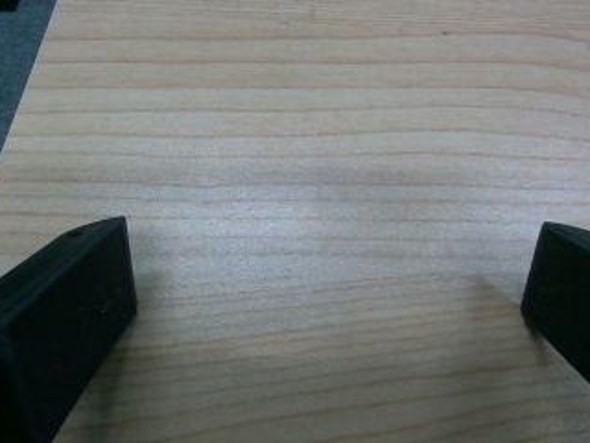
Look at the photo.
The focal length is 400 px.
Under 11 in from the camera, the worktop at (343, 120)? True or false?
True

